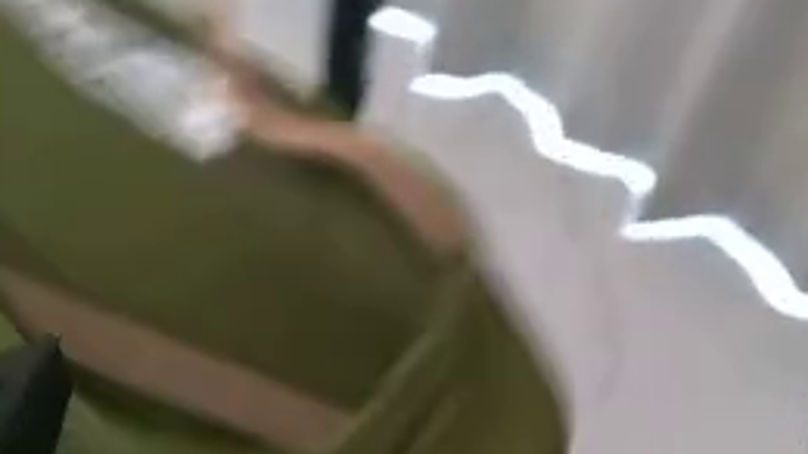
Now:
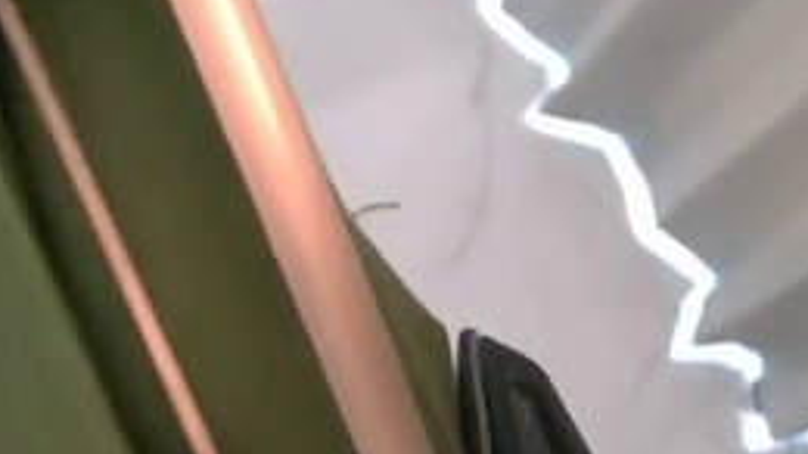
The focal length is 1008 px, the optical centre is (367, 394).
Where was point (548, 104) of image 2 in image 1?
[643, 211]
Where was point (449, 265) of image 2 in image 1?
[600, 400]
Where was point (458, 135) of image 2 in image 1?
[566, 270]
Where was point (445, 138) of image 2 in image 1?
[555, 277]
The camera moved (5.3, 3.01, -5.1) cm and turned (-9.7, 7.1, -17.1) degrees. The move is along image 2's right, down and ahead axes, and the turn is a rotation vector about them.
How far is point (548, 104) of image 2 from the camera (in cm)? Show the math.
Same point in image 1: (643, 211)
Lens distortion: small
Without the rotation = (643, 211) rotated by (9.7, -7.1, 17.1) degrees = (589, 112)
Parallax in x = 589 - 548 = 41 px
Pixels from centre = 589 - 367 = 222 px
Depth = (focal length × move right - pixels from centre × move ahead) / parallax = (1008 × 5.3 - 222 × (-5.1)) / 41 = (5342.4 - (-1132.2)) / 41 = 6474.6 / 41 = 157.9 cm
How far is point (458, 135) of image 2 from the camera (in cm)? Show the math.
Same point in image 1: (566, 270)
Lens distortion: small
Without the rotation = (566, 270) rotated by (9.7, -7.1, 17.1) degrees = (498, 145)
Parallax in x = 498 - 458 = 40 px
Pixels from centre = 498 - 367 = 131 px
Depth = (focal length × move right - pixels from centre × move ahead) / parallax = (1008 × 5.3 - 131 × (-5.1)) / 40 = (5342.4 - (-668.1)) / 40 = 6010.5 / 40 = 150.3 cm
